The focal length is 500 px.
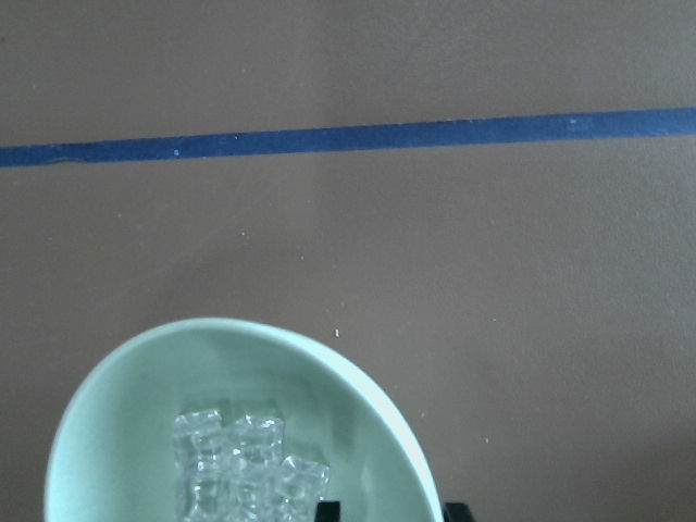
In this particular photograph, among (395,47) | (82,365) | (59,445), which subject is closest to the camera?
(59,445)

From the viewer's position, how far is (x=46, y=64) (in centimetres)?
23.5

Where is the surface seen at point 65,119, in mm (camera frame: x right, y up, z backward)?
(-131, 65, -232)

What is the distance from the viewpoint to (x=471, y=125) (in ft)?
0.654

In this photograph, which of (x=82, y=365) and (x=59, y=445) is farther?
(x=82, y=365)

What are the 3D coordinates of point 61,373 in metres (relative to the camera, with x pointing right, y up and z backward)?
(-0.131, -0.052, -0.228)

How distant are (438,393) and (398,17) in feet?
0.501

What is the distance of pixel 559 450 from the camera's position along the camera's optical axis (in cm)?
18.9

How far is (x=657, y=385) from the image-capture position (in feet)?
0.602

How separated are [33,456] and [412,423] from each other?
174mm

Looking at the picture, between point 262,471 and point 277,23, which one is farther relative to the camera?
point 277,23

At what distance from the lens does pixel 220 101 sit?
0.219 meters

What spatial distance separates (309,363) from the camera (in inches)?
7.47

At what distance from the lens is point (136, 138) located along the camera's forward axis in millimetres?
225

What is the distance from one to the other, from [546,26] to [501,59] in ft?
0.068

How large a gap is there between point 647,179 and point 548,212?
37 mm

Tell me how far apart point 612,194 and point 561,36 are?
6.4 centimetres

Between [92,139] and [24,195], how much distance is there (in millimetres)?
43

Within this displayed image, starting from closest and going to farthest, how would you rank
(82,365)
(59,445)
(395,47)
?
(59,445), (395,47), (82,365)

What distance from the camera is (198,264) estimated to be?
0.714 ft

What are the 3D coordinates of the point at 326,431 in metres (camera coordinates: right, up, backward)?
(-0.009, -0.066, -0.192)

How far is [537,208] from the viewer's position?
7.63 inches

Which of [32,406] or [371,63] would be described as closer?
[371,63]
